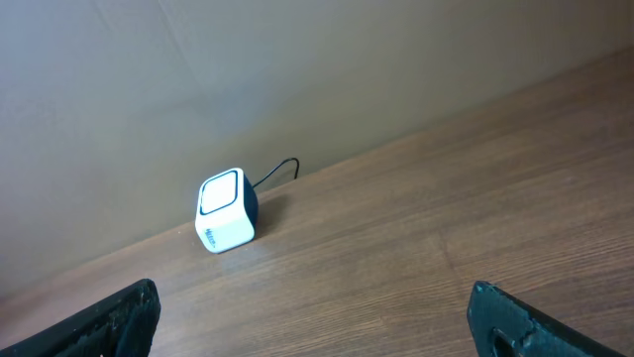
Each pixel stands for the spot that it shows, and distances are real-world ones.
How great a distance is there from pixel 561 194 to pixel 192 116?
58.5 cm

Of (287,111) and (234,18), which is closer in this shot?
(234,18)

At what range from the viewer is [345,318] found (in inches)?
12.20

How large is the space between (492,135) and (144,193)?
677 millimetres

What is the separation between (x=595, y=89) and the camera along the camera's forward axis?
0.464 m

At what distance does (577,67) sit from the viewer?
544mm

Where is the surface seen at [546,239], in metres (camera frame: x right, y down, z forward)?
(0.212, 0.057, 0.291)

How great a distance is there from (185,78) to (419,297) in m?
0.531

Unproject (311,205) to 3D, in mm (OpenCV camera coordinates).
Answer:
(-4, 47, 532)

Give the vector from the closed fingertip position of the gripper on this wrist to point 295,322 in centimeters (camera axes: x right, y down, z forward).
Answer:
(-1.9, 11.6, 23.8)

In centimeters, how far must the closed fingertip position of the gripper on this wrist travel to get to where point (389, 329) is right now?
22.0

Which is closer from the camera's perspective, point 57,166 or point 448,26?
point 448,26

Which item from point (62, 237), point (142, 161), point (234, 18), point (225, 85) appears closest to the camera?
point (234, 18)

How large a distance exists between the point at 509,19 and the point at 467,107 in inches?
6.17

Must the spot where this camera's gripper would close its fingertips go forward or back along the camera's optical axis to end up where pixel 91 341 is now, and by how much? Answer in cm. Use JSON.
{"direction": "back", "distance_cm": 2.7}

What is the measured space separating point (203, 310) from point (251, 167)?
319mm

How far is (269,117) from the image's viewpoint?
0.620 meters

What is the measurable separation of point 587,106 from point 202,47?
0.602 meters

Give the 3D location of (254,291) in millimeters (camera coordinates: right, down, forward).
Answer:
(-76, 143, 405)

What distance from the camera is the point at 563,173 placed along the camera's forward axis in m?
0.352

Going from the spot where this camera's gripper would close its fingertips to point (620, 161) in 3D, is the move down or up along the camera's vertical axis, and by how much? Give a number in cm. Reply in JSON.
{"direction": "up", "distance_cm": 5.2}

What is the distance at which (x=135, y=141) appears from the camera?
2.098ft

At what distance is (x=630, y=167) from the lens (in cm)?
31.9

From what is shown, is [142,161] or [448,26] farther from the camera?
[142,161]

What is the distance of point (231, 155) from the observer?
25.77 inches

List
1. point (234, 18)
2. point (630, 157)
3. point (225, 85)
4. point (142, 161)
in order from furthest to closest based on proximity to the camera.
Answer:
point (142, 161) → point (225, 85) → point (234, 18) → point (630, 157)

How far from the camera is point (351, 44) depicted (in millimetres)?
559
